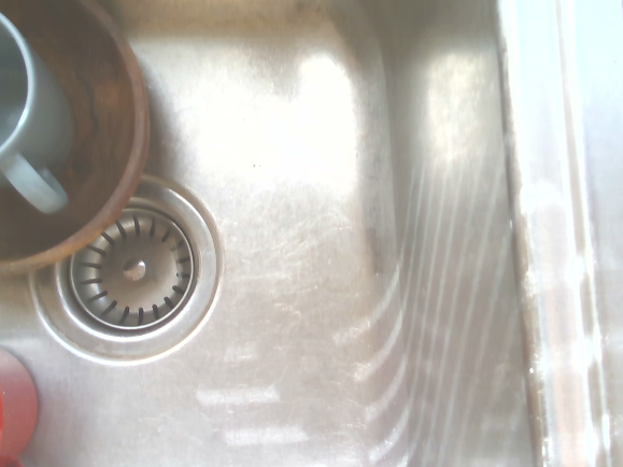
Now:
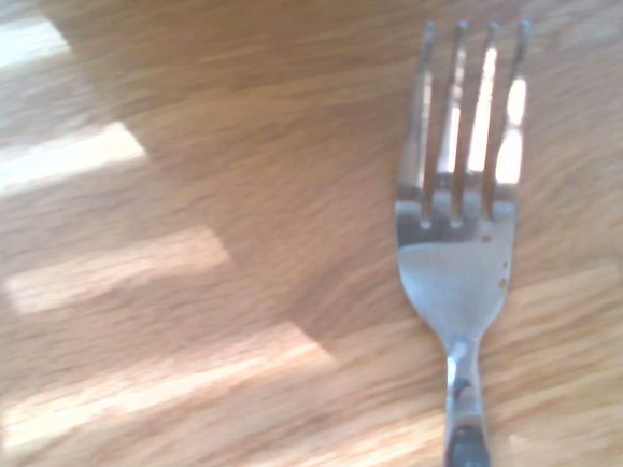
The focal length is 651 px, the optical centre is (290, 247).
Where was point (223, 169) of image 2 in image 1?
out of view
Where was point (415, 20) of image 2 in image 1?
out of view
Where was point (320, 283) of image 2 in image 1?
out of view
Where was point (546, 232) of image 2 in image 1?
out of view
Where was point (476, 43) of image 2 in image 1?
out of view
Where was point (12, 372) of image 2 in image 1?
out of view
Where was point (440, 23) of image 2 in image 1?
out of view
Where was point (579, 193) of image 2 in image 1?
out of view
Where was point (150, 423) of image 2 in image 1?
out of view
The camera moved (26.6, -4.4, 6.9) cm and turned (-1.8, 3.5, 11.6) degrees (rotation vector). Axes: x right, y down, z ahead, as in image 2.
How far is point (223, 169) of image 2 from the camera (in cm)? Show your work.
In image 1: out of view, so can't triangulate
Depth ≈ 14.2 cm
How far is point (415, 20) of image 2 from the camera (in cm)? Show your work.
In image 1: out of view, so can't triangulate
Depth ≈ 14.4 cm
